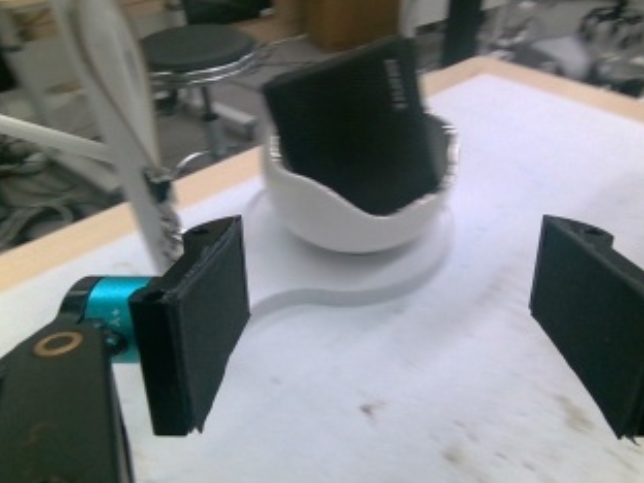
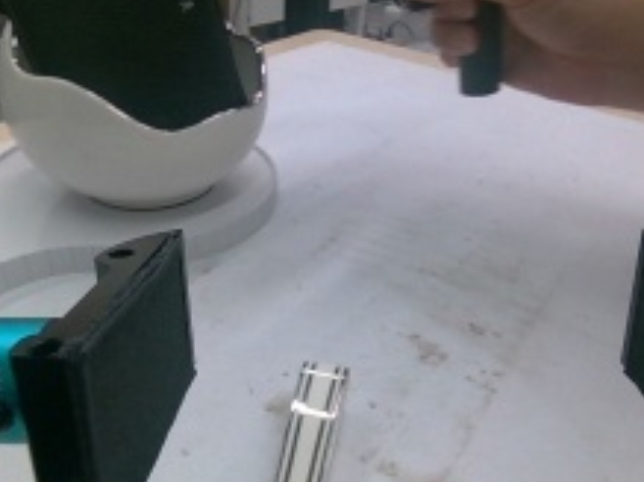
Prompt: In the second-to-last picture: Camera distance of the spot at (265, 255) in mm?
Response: 330 millimetres

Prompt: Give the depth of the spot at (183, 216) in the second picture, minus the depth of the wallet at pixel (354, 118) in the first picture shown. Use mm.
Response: 57 millimetres

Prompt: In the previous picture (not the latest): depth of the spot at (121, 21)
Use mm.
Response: 181 millimetres

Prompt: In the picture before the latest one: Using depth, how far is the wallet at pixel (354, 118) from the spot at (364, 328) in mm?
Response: 137 millimetres

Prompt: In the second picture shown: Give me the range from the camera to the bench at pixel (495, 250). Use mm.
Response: 358 millimetres

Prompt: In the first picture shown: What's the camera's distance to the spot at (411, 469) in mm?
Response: 223 millimetres

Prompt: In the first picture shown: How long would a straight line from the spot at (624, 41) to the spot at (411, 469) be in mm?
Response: 3066 millimetres

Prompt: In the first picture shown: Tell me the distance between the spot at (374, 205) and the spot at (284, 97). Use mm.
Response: 96 millimetres

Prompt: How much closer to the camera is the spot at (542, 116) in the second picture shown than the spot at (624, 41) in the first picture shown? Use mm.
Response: 1883 millimetres

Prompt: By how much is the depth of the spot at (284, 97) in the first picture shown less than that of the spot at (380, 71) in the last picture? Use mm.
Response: 361 millimetres

